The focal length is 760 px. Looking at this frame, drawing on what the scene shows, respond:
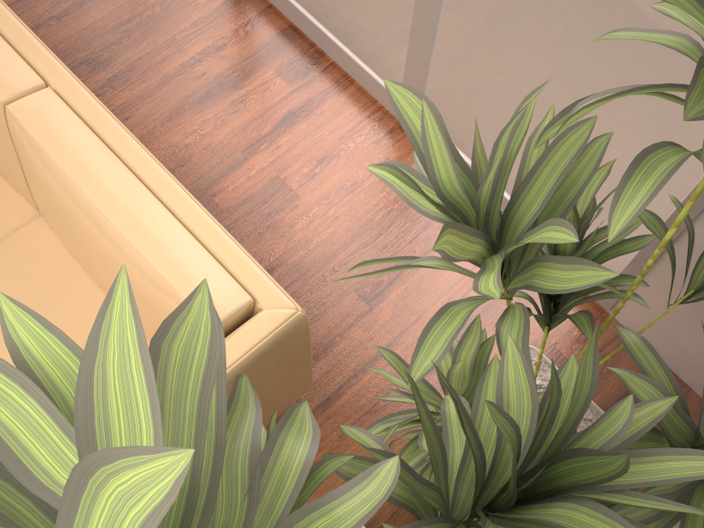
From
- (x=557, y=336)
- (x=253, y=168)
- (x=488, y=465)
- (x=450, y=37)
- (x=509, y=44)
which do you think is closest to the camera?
(x=488, y=465)

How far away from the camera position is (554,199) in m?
1.40

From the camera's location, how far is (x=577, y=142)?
1.23 m

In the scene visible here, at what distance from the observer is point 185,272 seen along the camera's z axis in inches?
69.8

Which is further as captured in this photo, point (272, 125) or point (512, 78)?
point (272, 125)

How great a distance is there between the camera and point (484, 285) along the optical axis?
3.64 feet

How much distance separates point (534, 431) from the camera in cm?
117

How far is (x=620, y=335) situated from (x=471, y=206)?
43 cm

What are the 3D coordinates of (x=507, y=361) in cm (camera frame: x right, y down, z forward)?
(24, 15, 117)

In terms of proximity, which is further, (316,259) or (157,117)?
(157,117)

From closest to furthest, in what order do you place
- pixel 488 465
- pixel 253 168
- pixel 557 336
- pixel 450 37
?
pixel 488 465, pixel 450 37, pixel 557 336, pixel 253 168

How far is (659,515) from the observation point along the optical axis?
1.28 meters

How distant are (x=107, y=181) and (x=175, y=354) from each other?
1.31 meters

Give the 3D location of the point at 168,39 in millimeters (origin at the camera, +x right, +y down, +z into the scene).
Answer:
(-717, -870, 3119)

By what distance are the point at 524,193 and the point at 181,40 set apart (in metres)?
2.18

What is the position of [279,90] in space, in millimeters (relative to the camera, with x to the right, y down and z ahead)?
(-278, -663, 3037)

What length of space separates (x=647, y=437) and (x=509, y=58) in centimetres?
128

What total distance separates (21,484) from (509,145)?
2.91 feet

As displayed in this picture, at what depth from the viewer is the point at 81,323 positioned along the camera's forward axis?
7.06 ft

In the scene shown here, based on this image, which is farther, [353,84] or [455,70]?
[353,84]

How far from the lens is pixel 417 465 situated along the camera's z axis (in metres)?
1.93

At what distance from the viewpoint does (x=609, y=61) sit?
78.1 inches

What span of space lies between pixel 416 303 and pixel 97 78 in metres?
1.50
